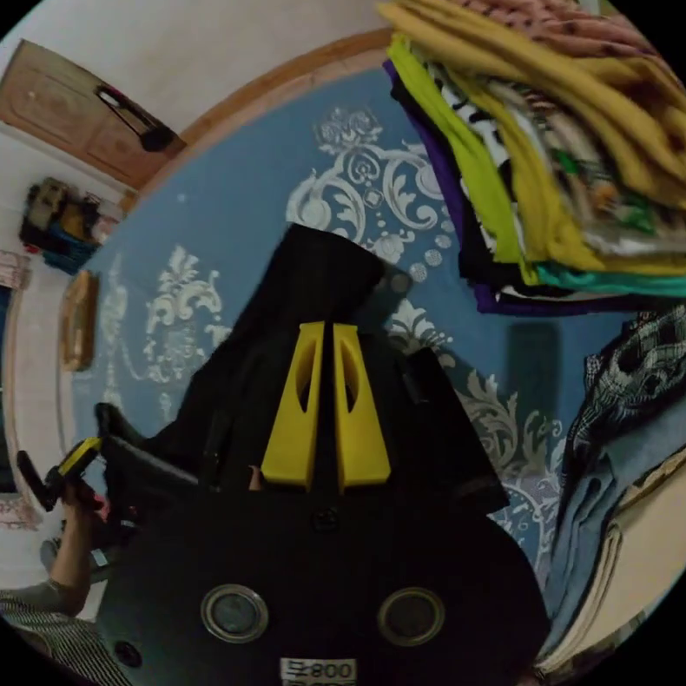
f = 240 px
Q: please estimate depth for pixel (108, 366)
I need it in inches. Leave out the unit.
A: 16.9
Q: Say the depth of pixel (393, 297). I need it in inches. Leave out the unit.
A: 8.7
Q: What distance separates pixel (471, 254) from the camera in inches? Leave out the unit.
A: 5.8
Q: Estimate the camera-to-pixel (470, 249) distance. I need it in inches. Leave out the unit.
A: 5.9
